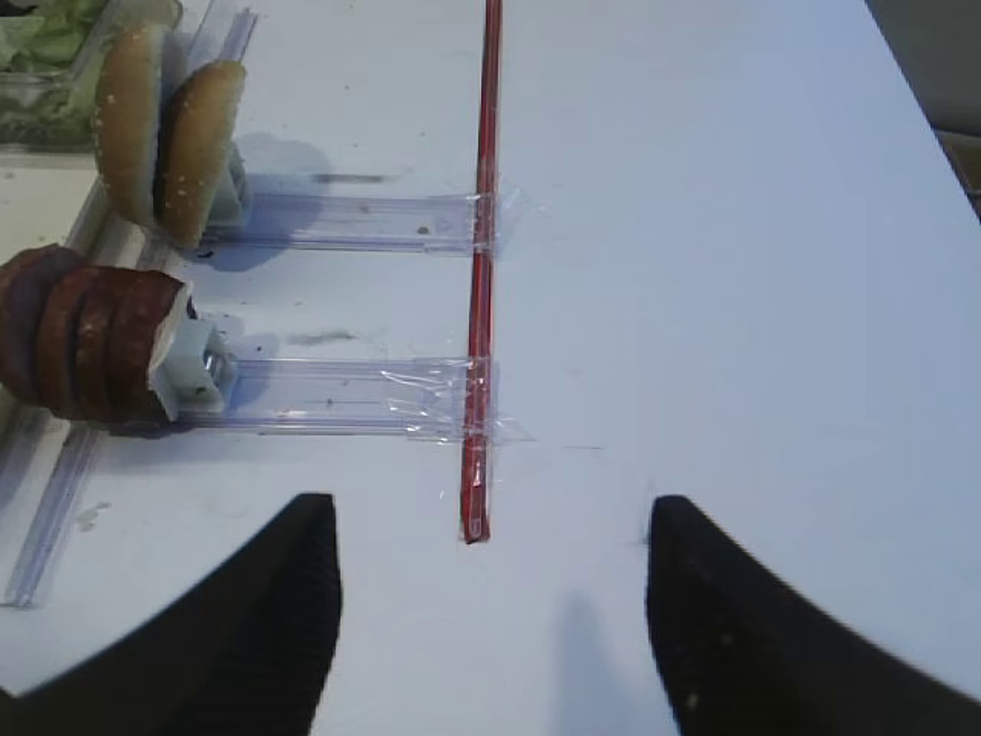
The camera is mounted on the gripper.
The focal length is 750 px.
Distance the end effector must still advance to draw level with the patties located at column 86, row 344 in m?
0.147 m

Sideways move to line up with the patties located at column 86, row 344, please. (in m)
0.141 m left

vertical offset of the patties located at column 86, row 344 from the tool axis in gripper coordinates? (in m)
0.022 m down

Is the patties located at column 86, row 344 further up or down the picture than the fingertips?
up

